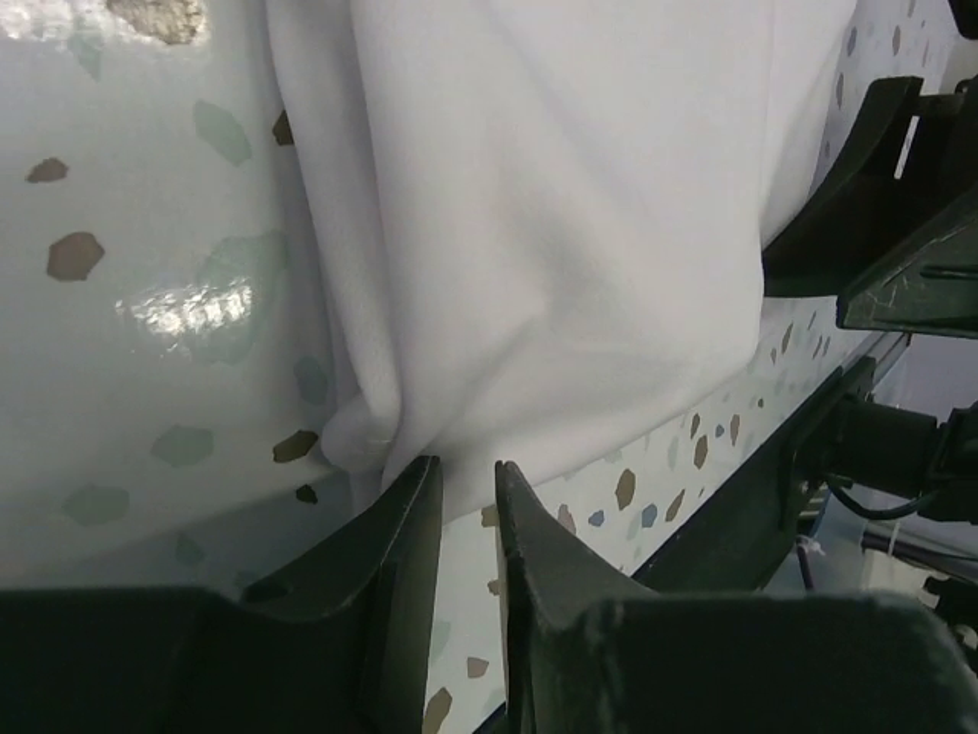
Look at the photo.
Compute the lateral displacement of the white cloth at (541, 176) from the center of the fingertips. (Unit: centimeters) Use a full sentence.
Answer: I need to move sideways to line up with the white cloth, and the move is 2 centimeters to the right.
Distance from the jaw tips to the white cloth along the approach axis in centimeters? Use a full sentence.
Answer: The along-axis distance from the fingertips to the white cloth works out to 3 centimeters.
